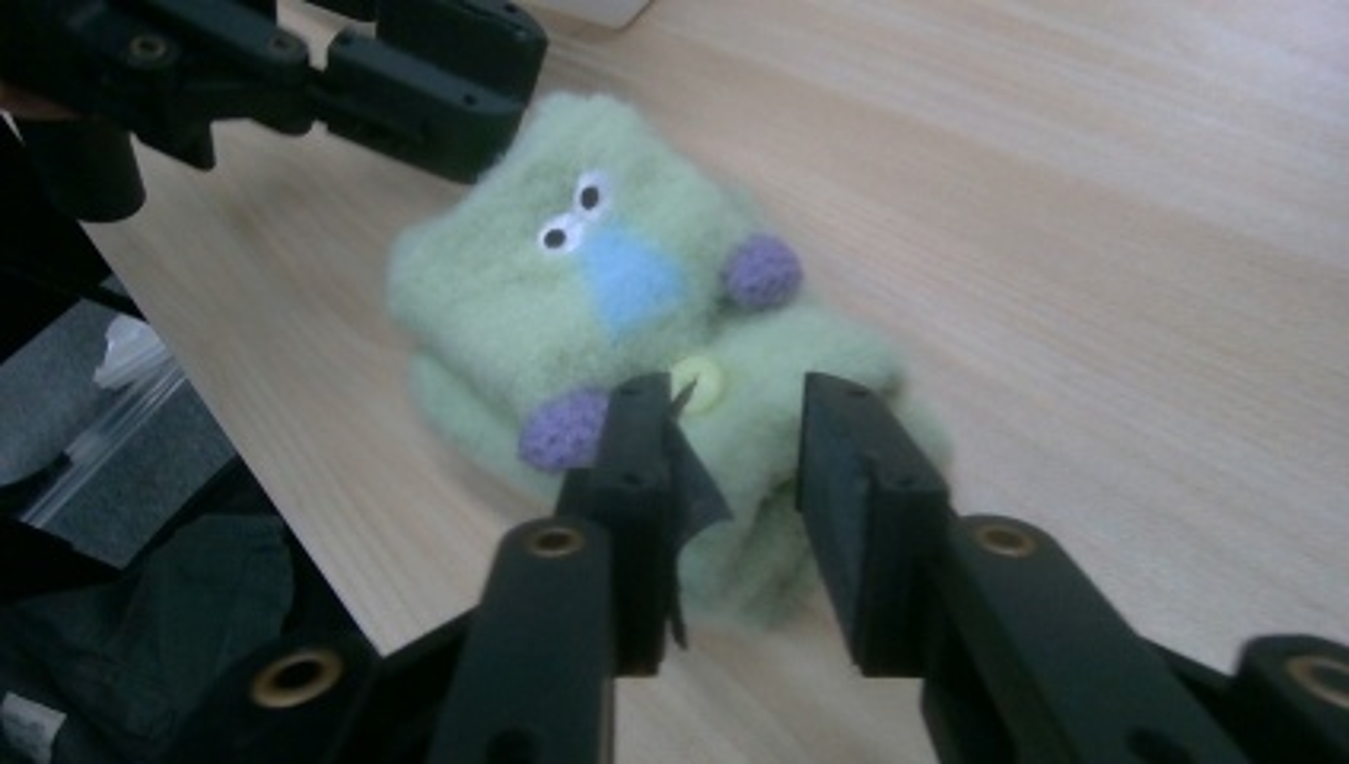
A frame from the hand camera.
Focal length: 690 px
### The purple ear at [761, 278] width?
It measures about 1.5 cm.

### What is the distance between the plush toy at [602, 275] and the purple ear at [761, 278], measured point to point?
My estimate is 3.2 cm.

